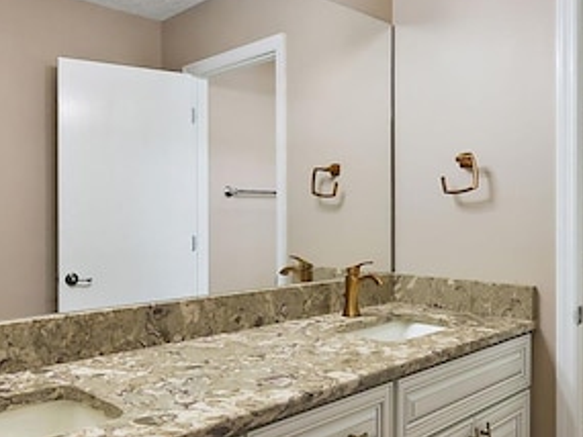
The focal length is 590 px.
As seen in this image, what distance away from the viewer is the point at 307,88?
2.07 m

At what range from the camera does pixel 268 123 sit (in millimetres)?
1953

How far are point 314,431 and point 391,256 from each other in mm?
1208

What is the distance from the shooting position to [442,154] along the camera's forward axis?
2173 mm

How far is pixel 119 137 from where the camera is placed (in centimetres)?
156

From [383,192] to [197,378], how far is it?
4.10 ft

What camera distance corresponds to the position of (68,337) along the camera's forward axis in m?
1.38

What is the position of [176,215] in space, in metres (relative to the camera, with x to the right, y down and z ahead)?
(-0.33, -0.01, 1.69)

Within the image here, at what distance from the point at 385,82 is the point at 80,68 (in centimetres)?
124

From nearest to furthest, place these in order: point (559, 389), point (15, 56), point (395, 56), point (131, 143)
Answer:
point (15, 56) → point (131, 143) → point (559, 389) → point (395, 56)

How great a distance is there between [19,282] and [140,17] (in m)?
0.74

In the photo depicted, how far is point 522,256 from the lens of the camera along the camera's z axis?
1.97m

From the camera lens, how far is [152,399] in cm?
112

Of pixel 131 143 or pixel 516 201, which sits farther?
pixel 516 201

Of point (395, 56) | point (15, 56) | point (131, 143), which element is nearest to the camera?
point (15, 56)

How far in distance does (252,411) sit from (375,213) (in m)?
1.32

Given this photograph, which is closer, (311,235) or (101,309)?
(101,309)

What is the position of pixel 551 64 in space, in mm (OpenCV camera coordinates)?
(826, -493, 1889)

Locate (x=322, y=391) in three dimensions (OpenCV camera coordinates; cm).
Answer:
(6, 34, 119)

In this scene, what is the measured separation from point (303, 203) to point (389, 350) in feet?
2.29

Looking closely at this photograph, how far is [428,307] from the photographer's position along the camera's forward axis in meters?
2.19

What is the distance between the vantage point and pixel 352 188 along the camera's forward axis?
2200 mm

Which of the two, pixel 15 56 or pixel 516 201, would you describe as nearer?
pixel 15 56
